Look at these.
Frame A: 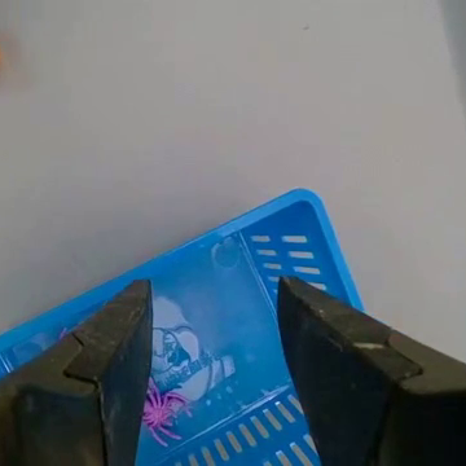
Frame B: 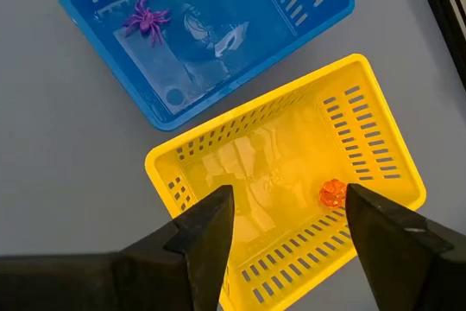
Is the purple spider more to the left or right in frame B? left
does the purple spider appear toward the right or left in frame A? left
